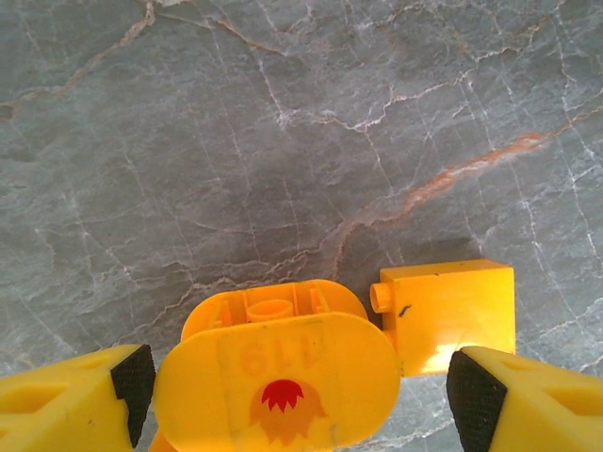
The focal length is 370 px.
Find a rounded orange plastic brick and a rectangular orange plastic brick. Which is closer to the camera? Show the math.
Rounded orange plastic brick: at (278, 372), depth ~ 8.9 cm
Rectangular orange plastic brick: at (452, 315), depth ~ 11.3 cm
Comparison: 8.9 < 11.3
Closer to the camera: rounded orange plastic brick
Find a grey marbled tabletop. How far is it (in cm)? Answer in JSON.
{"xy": [284, 141], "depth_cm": 12.0}
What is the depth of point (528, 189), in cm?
12.7
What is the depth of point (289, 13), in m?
0.12
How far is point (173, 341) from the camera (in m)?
0.12
